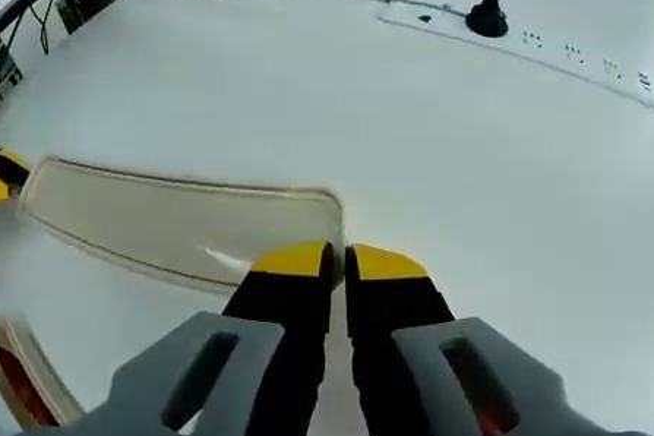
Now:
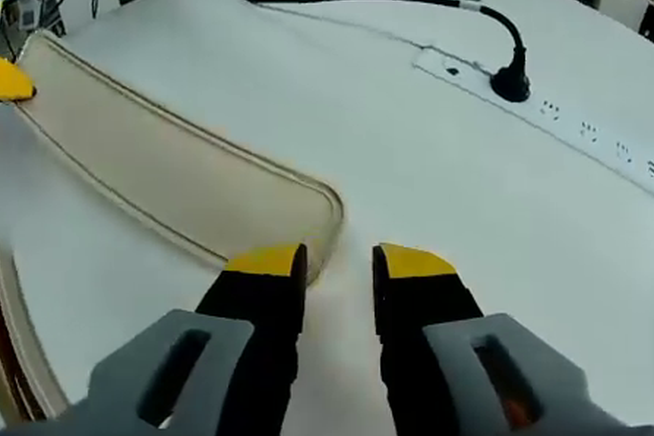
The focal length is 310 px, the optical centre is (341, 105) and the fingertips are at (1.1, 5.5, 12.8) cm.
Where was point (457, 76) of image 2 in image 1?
[430, 23]
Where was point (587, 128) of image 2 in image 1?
[571, 50]
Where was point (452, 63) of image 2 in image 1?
[422, 10]
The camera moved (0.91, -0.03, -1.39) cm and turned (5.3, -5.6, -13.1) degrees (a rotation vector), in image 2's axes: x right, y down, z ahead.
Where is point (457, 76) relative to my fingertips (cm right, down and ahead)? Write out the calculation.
Match in image 1: (430, 23)
Lens distortion: small
Corrected for the turn = (430, 23) rotated by (-5.3, 5.6, 13.1) degrees = (475, 76)
Parallax in x = 475 − 457 = 18 px
Pixels from centre = 475 − 341 = 134 px
Depth = (focal length × move right − pixels from centre × move ahead) / parallax = (310 × 0.91 − 134 × (-1.39)) / 18 = (282.1 − (-186.26)) / 18 = 468.36 / 18 = 26.0 cm
Right of the camera ≈ 10.2 cm
Down from the camera ≈ -2.5 cm
Offset = (right, down, depth) − fingertips = (10.2, -2.5, 26.0) − (1.1, 5.5, 12.8) = (9.1, -8.0, 13.2) cm
Between the fingers? no
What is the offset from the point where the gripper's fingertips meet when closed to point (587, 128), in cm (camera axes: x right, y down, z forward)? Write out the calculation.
Match in image 1: (571, 50)
Lens distortion: too large to triangulate
Depth by eye ≈ 20.7 cm
Right of the camera ≈ 21.5 cm
Down from the camera ≈ 2.0 cm
Offset = (right, down, depth) − fingertips = (21.5, 2.0, 20.7) − (1.1, 5.5, 12.8) = (20.4, -3.5, 7.9) cm
Between the fingers? no
